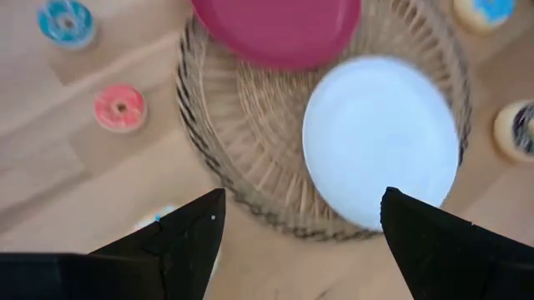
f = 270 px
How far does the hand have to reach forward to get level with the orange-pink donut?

160 millimeters.

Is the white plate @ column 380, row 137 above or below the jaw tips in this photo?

Above.

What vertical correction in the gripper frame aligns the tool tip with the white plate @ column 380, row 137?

Down 38 millimeters.

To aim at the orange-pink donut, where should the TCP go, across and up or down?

Left 155 millimeters, then up 8 millimeters.

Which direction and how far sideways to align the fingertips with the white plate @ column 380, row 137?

Right 124 millimeters.

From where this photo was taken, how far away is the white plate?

328 millimeters.

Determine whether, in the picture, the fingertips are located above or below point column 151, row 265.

Above.

